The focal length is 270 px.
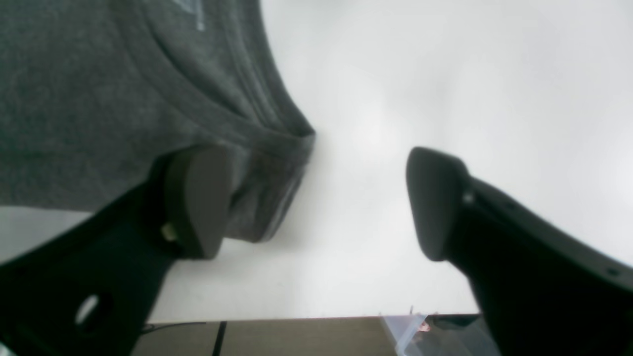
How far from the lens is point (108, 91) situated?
0.481 feet

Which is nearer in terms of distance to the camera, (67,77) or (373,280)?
(67,77)

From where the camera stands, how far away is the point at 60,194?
15.4 cm

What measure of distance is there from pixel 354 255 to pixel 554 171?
16.8 centimetres

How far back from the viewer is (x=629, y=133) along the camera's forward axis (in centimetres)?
21.1

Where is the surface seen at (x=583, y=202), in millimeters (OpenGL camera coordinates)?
(217, -20, -218)

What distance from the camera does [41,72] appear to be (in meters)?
0.140

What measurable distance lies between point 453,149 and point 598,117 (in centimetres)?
12.3

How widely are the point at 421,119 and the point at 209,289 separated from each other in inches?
7.26

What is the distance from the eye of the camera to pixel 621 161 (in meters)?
0.215

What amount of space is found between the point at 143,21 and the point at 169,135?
0.199 ft

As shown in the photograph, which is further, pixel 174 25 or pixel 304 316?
pixel 304 316

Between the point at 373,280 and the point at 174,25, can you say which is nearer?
the point at 174,25

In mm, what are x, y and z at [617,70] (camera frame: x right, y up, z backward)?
(224, 81, -197)

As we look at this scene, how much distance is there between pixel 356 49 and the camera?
0.166 m

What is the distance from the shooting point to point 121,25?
142 mm

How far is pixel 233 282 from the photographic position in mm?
188

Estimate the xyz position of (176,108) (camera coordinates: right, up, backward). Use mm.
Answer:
(-80, 40, -154)

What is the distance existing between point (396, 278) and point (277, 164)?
0.412 feet

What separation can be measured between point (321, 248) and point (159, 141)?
12.3 cm

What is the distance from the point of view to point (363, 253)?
0.197 m
